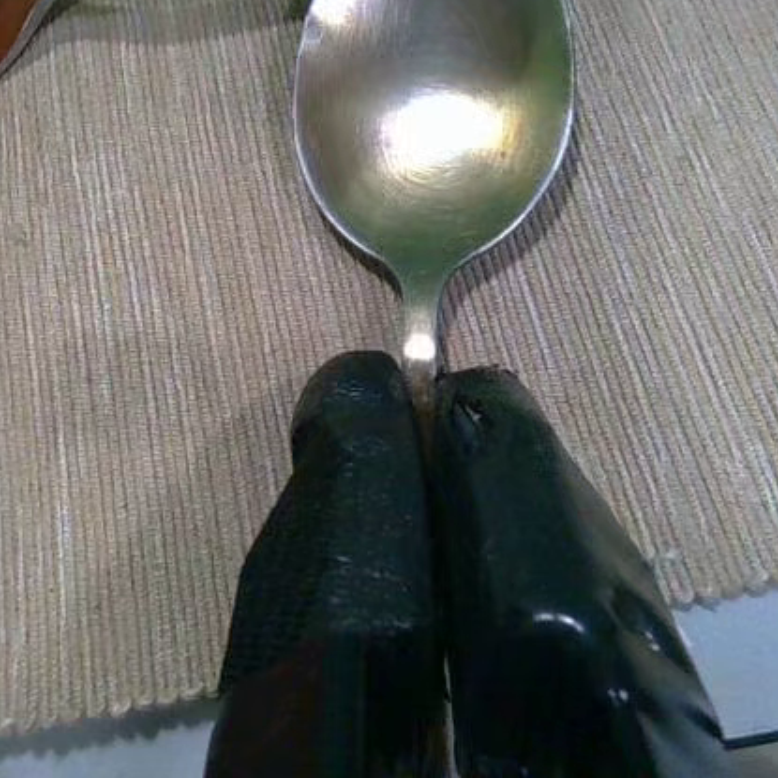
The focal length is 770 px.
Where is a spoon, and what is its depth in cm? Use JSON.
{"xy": [435, 83], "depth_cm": 11.6}
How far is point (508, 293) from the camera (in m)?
0.115
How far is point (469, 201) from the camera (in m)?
0.114
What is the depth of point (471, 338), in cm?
10.3
